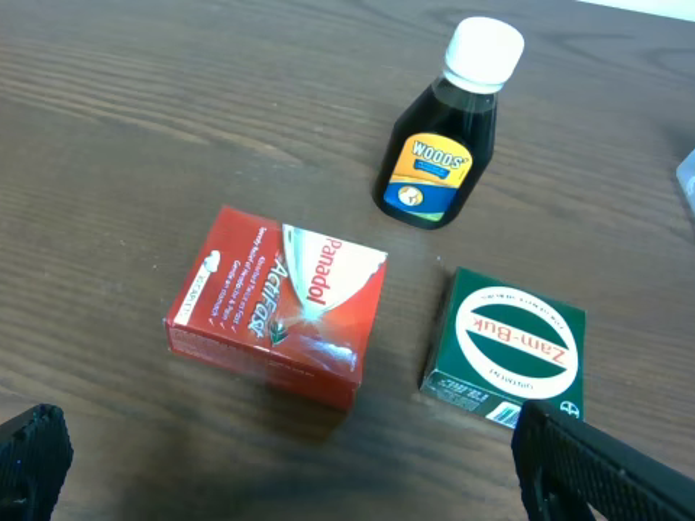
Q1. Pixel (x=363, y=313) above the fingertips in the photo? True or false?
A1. True.

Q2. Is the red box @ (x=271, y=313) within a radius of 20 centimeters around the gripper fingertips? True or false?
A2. True.

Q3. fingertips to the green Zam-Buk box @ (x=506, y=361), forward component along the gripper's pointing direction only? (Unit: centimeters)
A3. 9.6 centimeters.

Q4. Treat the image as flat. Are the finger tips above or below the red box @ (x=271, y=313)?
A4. Below.

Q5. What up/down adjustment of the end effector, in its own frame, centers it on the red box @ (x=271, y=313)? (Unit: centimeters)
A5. 3.8 centimeters down.

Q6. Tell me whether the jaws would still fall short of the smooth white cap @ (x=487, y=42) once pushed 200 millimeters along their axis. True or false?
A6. False.

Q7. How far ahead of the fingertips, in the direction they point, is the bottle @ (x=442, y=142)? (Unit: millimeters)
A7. 166 millimeters.

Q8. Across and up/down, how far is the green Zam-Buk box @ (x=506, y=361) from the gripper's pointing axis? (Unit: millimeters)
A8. 100 millimeters to the right and 58 millimeters down.

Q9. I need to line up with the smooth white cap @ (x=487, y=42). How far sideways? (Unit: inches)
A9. 3.6 inches to the right.

